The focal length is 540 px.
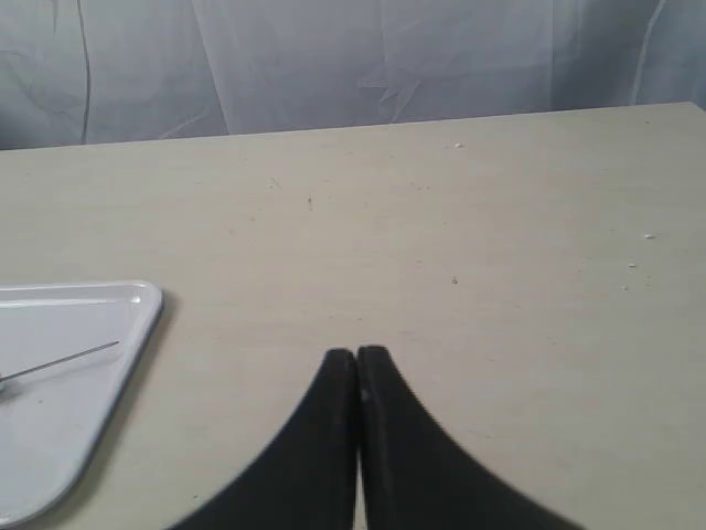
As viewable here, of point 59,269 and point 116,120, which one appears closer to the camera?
point 59,269

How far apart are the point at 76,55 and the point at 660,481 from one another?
831 mm

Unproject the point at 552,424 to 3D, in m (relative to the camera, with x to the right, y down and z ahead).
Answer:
(0.111, 0.101, 0.303)

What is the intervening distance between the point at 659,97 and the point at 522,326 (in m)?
0.563

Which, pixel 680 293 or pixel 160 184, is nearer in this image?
pixel 680 293

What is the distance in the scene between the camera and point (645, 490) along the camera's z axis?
0.879 feet

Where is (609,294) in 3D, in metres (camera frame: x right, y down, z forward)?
(0.180, 0.036, 0.383)

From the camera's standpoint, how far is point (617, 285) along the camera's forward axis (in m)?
0.390

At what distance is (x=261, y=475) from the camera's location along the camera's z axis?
7.2cm

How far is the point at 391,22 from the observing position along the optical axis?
2.355 ft

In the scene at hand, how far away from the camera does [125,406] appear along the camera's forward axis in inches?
13.46

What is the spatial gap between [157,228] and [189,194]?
0.062 meters

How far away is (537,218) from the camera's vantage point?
47.0cm

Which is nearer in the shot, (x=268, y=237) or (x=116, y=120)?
(x=268, y=237)

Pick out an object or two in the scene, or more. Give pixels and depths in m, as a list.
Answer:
- tray (136,301): 0.423 m

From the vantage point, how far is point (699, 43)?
71.3 cm

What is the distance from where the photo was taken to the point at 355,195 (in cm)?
53.2

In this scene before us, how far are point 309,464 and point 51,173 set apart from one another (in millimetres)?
671
